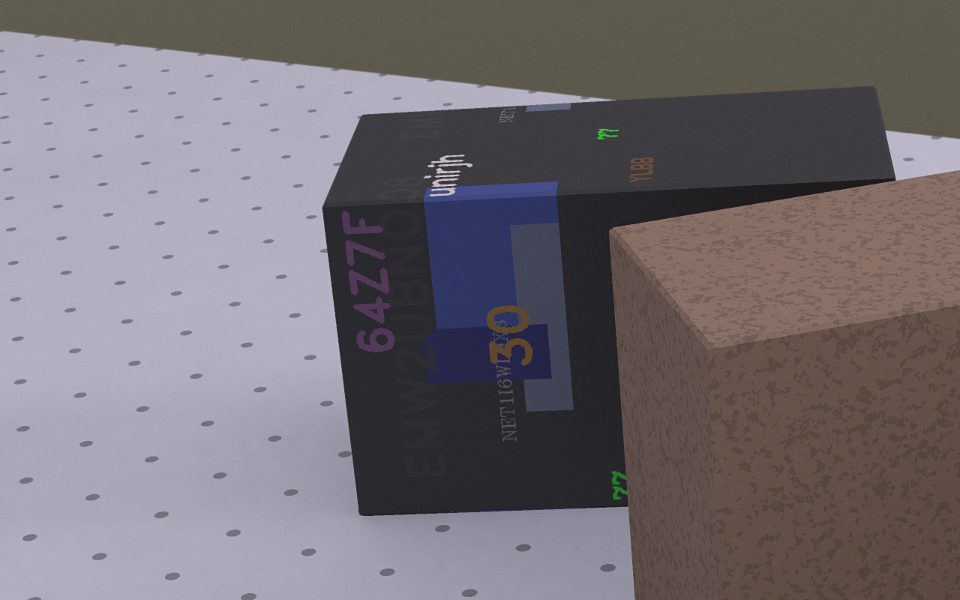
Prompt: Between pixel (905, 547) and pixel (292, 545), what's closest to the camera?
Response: Pixel (905, 547)

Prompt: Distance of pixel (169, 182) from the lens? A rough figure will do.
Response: About 771mm

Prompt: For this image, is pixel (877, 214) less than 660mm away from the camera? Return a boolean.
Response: True

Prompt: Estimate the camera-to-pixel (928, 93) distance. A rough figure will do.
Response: About 2975mm

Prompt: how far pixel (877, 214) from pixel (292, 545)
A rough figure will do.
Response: About 167mm

